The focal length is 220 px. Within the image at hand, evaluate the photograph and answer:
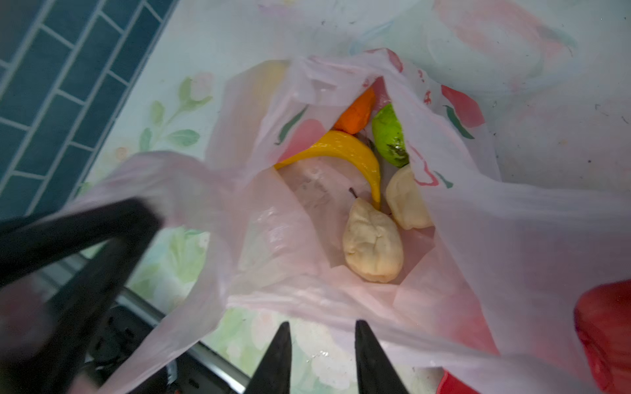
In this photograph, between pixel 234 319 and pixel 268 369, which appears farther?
pixel 234 319

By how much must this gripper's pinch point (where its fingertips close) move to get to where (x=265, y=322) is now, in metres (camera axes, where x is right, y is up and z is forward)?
(-0.070, -0.090, 0.189)

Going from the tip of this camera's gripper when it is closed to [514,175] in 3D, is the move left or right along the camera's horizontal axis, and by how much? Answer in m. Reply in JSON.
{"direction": "right", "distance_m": 0.233}

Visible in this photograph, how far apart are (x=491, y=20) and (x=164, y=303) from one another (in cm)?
56.5

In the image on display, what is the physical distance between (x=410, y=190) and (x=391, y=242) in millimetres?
55

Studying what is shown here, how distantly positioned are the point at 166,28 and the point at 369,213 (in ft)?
1.422

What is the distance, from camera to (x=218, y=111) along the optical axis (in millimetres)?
332

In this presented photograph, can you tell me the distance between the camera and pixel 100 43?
13.41 inches

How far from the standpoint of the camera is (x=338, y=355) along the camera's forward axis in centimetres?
26.7

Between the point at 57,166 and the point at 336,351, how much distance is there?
508 millimetres

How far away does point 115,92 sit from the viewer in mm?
385

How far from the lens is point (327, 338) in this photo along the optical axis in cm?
27.1

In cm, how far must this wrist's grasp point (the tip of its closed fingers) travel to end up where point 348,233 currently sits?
14.8

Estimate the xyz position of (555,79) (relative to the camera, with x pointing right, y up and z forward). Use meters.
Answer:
(0.287, 0.146, 0.271)

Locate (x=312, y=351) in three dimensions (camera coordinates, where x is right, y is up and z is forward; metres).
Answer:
(-0.011, -0.167, 0.272)

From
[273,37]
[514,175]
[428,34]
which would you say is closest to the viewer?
[514,175]

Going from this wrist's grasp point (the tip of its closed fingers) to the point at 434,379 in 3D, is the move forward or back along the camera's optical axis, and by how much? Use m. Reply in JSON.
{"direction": "forward", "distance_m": 0.155}

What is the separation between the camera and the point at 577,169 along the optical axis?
0.256 m

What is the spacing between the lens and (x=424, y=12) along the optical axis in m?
0.305

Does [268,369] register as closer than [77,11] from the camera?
Yes

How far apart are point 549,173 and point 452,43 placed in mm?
194

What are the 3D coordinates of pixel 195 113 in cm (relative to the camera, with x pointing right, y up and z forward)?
(-19.1, 13.2, 33.7)

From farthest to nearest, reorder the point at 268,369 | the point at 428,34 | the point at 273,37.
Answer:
the point at 273,37
the point at 428,34
the point at 268,369

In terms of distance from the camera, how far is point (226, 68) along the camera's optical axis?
0.340m

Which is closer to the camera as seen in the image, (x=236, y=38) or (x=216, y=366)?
(x=216, y=366)

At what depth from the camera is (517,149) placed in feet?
0.878

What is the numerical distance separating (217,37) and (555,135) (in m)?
0.482
